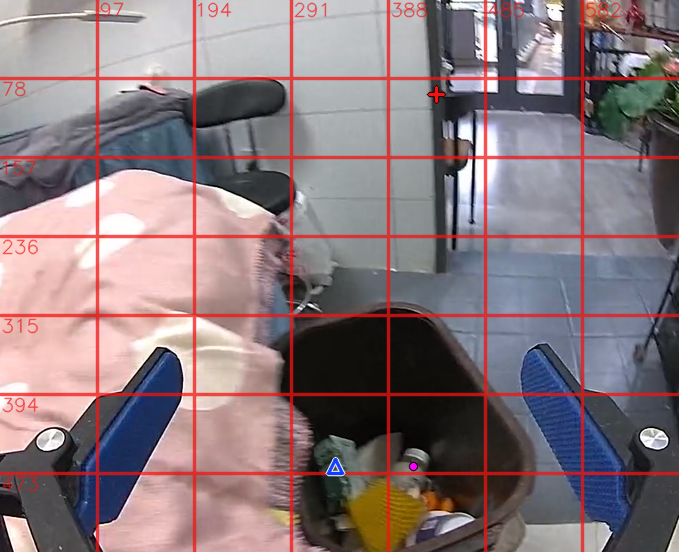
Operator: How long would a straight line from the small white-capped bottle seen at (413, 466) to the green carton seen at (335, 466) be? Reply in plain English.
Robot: I'd say 13.2 cm.
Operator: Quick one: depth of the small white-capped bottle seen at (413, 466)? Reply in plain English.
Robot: That's 57.8 cm.
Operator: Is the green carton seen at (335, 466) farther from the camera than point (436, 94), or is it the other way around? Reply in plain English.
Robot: Point (436, 94) lies farther out.
